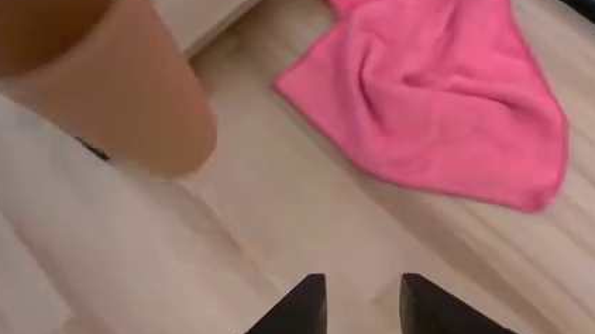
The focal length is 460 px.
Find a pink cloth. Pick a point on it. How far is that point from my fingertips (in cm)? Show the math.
Where the fingertips would meet: at (371, 292), depth ~ 10.9 cm
Pink cloth: at (419, 88), depth ~ 39.7 cm
Forward = object depth - fingertip depth = 39.7 - 10.9 = 28.8 cm
Right of the fingertips ~ 7.0 cm
Down from the fingertips ~ -12.8 cm
Distance = sqrt(forward**2 + right**2 + down**2) = sqrt(28.8**2 + 7.0**2 + (-12.8)**2) = 32.3 cm
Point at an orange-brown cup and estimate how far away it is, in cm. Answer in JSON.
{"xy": [86, 54], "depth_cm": 18.3}
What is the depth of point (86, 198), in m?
0.416
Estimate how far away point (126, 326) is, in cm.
37.8
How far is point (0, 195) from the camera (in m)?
0.423
